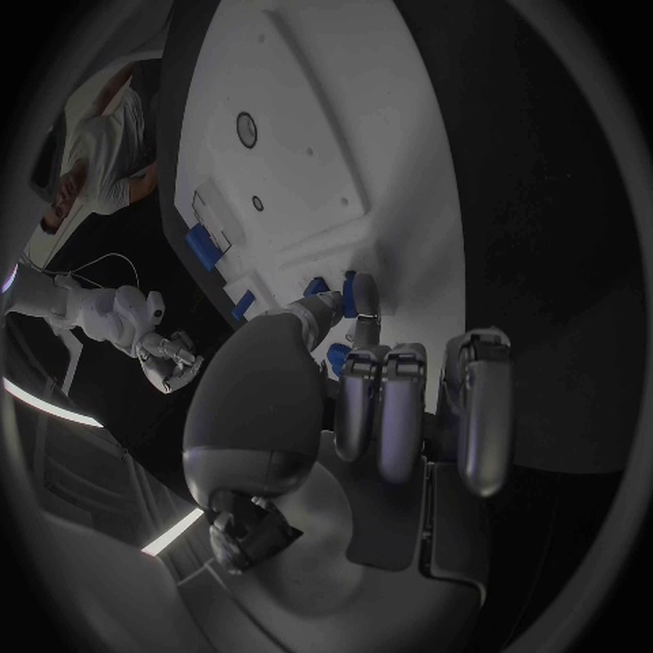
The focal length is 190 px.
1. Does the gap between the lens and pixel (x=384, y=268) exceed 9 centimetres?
Yes.
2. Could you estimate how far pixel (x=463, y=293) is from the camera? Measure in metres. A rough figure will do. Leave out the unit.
0.10
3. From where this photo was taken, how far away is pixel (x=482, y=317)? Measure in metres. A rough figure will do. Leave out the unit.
0.10
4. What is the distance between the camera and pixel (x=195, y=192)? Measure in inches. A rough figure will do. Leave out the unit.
6
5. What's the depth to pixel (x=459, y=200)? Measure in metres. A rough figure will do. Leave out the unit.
0.07
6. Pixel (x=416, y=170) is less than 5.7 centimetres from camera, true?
No.
